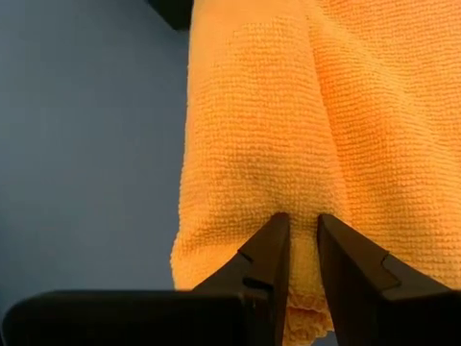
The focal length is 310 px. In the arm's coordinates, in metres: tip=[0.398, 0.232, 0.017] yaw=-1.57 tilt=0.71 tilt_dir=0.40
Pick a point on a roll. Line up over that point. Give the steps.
Roll: at (299, 208)
Where the gripper would land: (302, 227)
Offset right in the image: about 0.000 m
Offset up in the image: about 0.006 m
Image right, in the arm's axes = (cos(yaw), sin(yaw)) = (cos(-1.57), sin(-1.57)) = (0.001, -1.000)
Image up, in the arm's axes = (-sin(yaw), cos(yaw)) = (1.000, 0.001)
Move = offset right * image right + offset up * image up = 0.000 * (0.001, -1.000) + 0.006 * (1.000, 0.001) = (0.006, 0.000) m
Target = tip + move = (0.398, 0.232) + (0.006, 0.000) = (0.404, 0.232) m
Distance to move = sqrt(0.006^2 + 0.000^2) = 0.006 m
Already lined up (within 0.02 m)? 0.006 < 0.02, so yes
